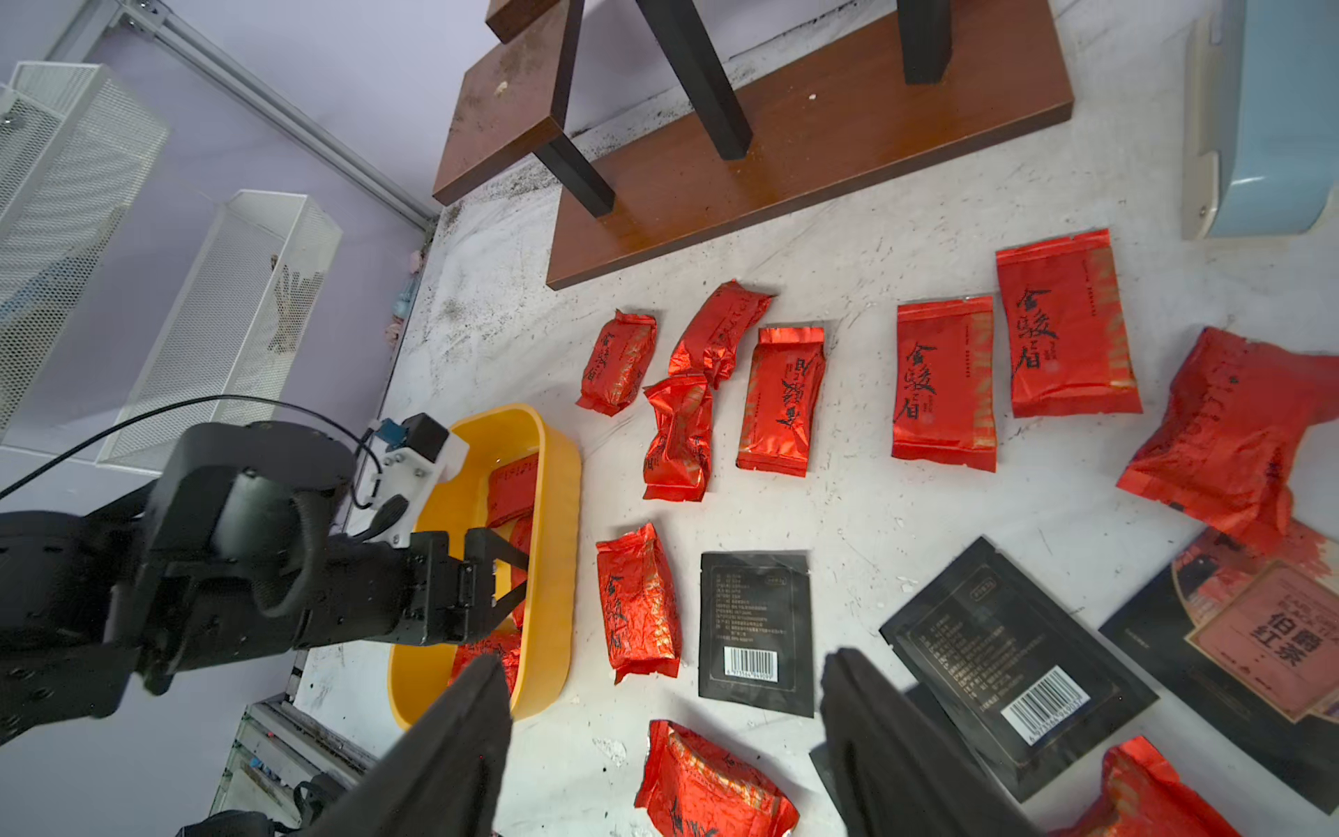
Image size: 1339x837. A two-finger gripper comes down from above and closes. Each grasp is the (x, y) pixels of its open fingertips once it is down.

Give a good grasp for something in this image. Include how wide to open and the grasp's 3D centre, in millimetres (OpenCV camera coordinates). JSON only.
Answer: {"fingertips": [[666, 365], [729, 419]], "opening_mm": 82, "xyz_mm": [29, -14, 393]}

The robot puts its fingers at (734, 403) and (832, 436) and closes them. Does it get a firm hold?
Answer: Yes

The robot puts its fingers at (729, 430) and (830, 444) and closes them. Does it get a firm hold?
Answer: Yes

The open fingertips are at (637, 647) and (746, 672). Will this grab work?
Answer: No

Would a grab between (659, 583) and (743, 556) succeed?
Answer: No

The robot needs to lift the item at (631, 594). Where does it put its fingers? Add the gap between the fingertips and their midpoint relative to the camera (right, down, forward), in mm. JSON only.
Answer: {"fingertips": [[603, 640], [702, 650]], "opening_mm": 87, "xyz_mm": [-9, 163, 349]}

